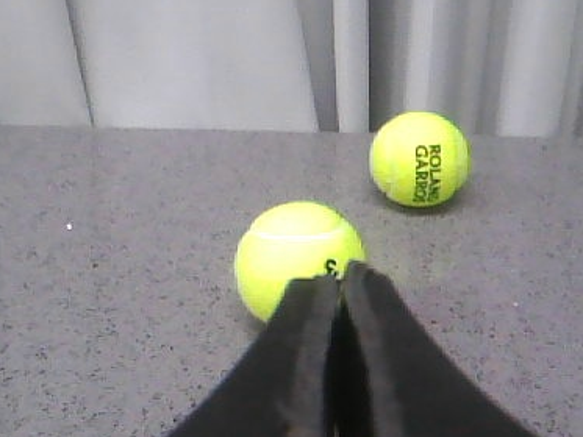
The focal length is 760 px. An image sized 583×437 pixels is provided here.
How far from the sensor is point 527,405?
36.6 cm

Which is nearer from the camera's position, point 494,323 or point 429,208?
point 494,323

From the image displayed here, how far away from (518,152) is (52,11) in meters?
0.406

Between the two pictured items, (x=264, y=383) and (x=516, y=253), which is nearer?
(x=264, y=383)

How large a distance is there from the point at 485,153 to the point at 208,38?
0.253m

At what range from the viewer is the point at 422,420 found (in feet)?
0.253

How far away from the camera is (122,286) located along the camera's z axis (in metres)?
0.466

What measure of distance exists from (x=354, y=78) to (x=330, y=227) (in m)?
0.290

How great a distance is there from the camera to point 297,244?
38.4 centimetres

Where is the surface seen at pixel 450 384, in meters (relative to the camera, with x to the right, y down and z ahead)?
(0.018, 0.018, 0.085)

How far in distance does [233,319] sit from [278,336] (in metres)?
0.335

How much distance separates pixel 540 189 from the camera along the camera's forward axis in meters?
0.566

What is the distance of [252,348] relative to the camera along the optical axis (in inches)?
3.86

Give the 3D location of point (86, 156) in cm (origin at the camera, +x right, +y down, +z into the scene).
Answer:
(-16.7, -5.1, 63.9)

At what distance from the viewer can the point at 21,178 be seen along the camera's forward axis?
602mm

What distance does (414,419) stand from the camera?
0.254ft

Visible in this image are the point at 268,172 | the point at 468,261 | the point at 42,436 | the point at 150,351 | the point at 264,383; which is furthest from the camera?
the point at 268,172

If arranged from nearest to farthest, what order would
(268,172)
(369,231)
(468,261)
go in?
(468,261)
(369,231)
(268,172)

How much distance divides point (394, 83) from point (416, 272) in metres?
0.254

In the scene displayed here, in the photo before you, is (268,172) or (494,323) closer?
(494,323)

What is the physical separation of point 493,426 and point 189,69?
24.19 inches

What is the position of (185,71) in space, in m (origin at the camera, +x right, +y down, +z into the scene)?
(-0.092, -0.128, 0.663)

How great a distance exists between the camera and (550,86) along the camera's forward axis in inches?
25.38
